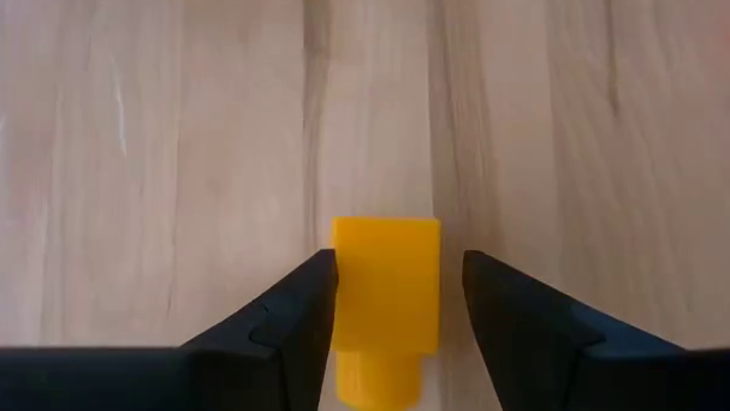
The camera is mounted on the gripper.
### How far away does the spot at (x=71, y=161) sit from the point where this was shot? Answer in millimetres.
138 mm.

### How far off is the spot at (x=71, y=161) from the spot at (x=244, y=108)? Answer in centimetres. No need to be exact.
6 cm.

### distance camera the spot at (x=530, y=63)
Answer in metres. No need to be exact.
0.15 m.

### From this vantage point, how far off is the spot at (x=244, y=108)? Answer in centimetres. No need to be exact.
14 cm.

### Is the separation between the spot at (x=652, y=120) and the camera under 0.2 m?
Yes.

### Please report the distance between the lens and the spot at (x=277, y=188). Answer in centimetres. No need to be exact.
14 cm.

